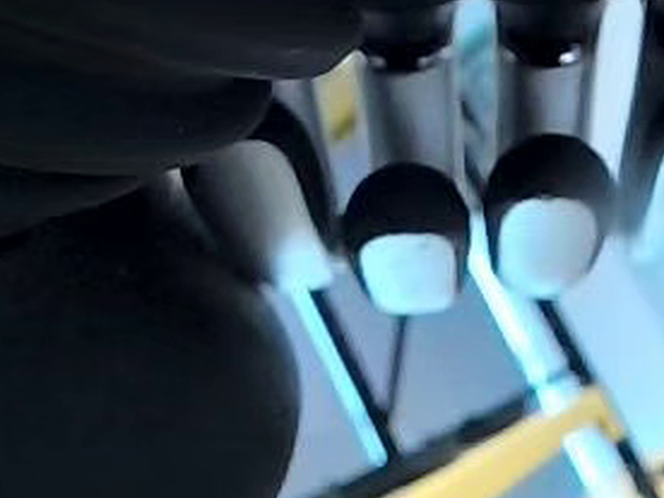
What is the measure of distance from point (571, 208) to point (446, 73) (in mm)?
30

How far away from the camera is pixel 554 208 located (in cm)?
11.3

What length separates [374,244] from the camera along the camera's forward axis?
117mm

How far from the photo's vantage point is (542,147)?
0.385 feet

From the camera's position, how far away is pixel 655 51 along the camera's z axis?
0.098 meters

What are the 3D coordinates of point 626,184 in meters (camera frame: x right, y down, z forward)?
(0.048, -0.011, 0.113)

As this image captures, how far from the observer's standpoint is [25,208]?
83 millimetres

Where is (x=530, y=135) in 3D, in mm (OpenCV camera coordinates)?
(34, -19, 121)

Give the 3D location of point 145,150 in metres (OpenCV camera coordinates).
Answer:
(-0.017, -0.009, 0.073)

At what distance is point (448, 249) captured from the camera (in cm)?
11.9

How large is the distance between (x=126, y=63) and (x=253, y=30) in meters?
0.011

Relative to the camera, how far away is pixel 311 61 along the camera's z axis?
0.069 meters

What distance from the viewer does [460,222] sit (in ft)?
0.394

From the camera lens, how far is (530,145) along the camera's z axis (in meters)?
0.119
